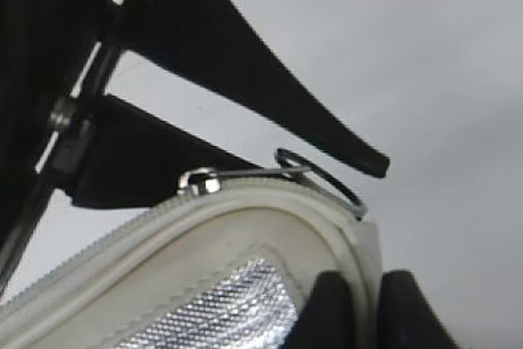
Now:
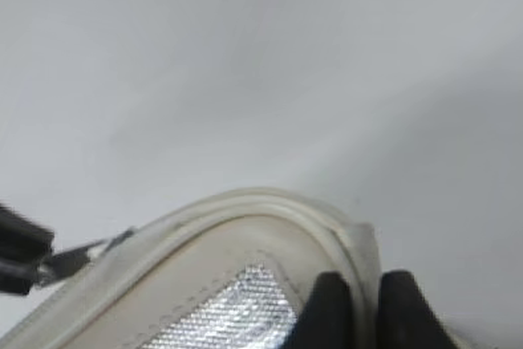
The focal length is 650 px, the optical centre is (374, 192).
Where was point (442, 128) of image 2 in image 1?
[440, 130]
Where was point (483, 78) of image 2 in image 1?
[483, 83]
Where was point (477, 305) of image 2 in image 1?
[466, 310]
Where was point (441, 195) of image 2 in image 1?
[435, 198]
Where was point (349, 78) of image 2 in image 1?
[348, 75]
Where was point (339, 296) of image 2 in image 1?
on the gripper
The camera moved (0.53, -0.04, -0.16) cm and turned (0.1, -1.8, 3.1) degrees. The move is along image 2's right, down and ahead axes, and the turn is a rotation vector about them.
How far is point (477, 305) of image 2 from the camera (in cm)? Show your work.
In image 1: (466, 310)
Lens distortion: small
Without the rotation = (466, 310) rotated by (-0.1, 1.8, -3.1) degrees = (493, 306)
Shift in x = 493 - 477 = 16 px
Pixels from centre = 493 - 374 = 119 px
Depth = (focal length × move right - pixels from centre × move ahead) / shift = (650 × 0.53 - 119 × (-0.16)) / 16 = (344.5 - (-19.04)) / 16 = 363.54 / 16 = 22.7 cm
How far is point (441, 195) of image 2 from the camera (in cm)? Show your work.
In image 1: (435, 198)
Lens distortion: small
Without the rotation = (435, 198) rotated by (-0.1, 1.8, -3.1) degrees = (456, 195)
Shift in x = 456 - 441 = 15 px
Pixels from centre = 456 - 374 = 82 px
Depth = (focal length × move right - pixels from centre × move ahead) / shift = (650 × 0.53 - 82 × (-0.16)) / 15 = (344.5 - (-13.12)) / 15 = 357.62 / 15 = 23.8 cm
